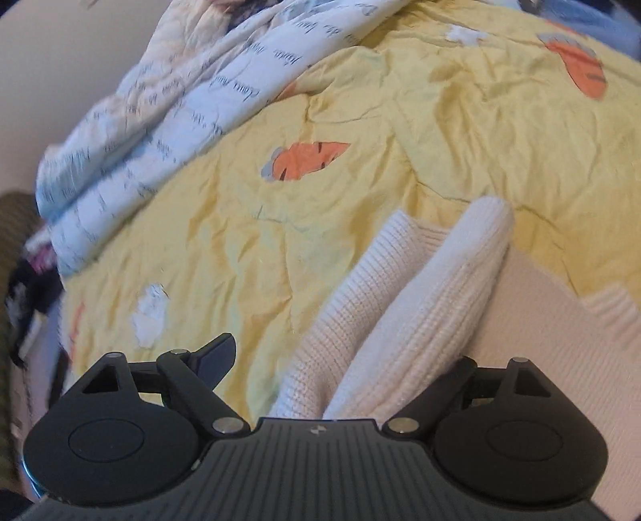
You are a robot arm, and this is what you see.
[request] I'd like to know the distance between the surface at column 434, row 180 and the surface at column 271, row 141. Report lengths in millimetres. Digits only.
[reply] 199
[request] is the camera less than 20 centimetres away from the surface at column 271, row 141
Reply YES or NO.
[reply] NO
